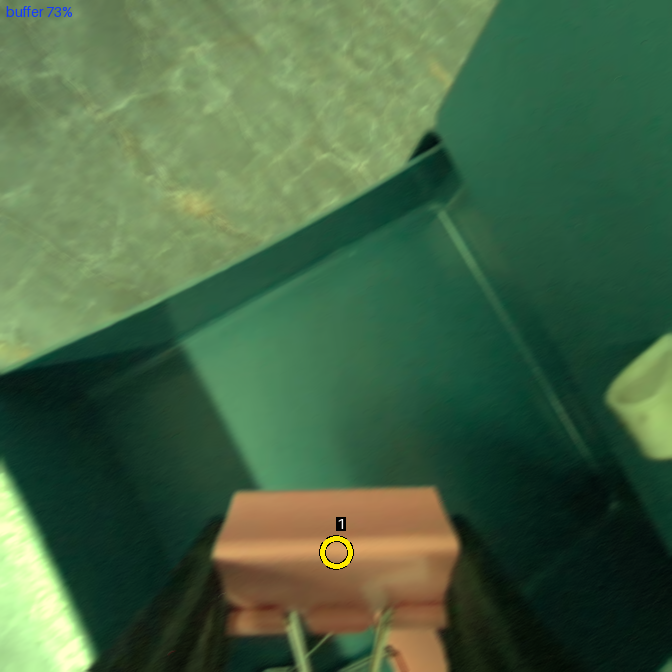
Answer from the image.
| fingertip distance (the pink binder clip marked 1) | 3cm. |
